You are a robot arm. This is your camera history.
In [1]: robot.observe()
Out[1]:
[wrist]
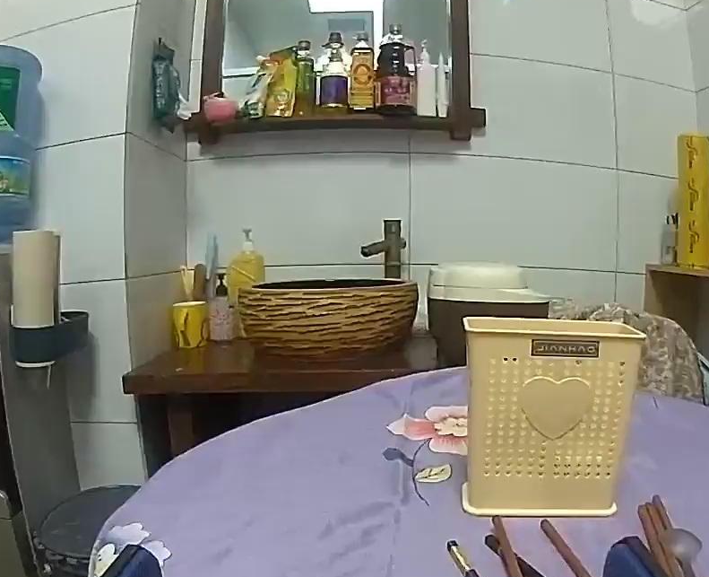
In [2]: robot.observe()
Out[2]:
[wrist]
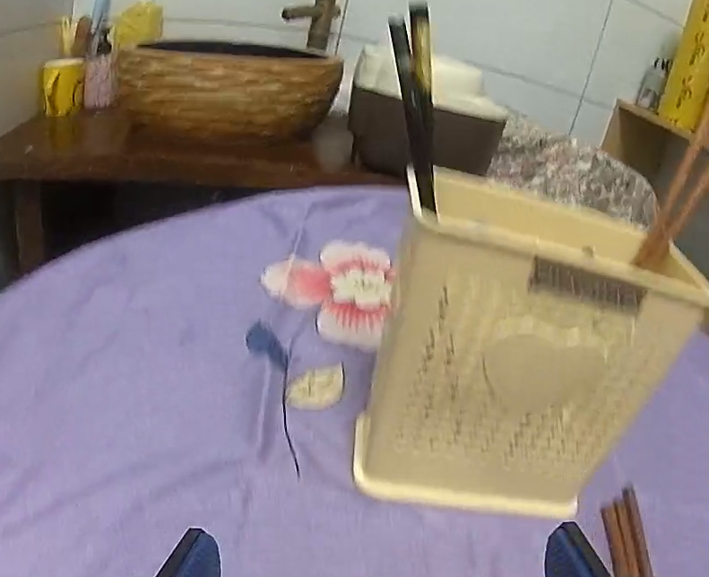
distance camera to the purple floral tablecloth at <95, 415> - 28.2 cm.
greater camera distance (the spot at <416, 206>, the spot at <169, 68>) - The spot at <169, 68>.
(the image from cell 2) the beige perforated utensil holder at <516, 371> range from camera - 22.8 cm.
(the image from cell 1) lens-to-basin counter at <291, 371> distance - 98.3 cm.
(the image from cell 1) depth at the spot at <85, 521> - 87.0 cm.
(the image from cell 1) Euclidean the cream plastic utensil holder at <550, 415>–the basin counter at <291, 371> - 65.0 cm.
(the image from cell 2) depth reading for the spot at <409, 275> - 21.3 cm.
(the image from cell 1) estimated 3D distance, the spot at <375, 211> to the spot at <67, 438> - 92.3 cm.
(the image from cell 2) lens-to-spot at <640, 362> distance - 22.2 cm.
